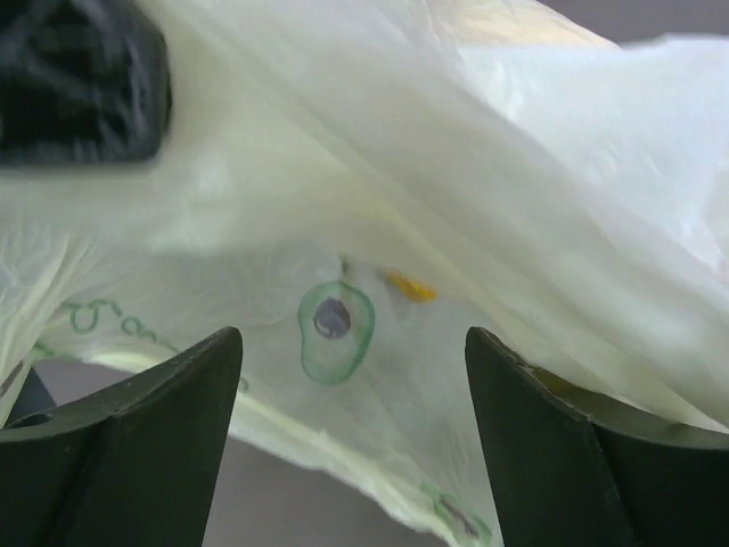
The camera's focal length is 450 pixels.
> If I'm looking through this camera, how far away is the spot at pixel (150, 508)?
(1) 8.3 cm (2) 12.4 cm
(1)
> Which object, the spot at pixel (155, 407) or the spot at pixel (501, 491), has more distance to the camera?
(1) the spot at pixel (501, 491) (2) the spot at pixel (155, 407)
(1)
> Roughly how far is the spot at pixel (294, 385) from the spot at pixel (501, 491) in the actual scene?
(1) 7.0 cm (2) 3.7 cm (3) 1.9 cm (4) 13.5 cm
(4)
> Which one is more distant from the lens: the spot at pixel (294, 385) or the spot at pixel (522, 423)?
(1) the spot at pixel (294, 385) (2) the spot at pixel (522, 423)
(1)
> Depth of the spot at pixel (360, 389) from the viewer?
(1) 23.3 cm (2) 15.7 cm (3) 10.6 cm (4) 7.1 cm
(1)
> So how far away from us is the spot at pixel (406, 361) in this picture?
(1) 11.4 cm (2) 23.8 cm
(2)
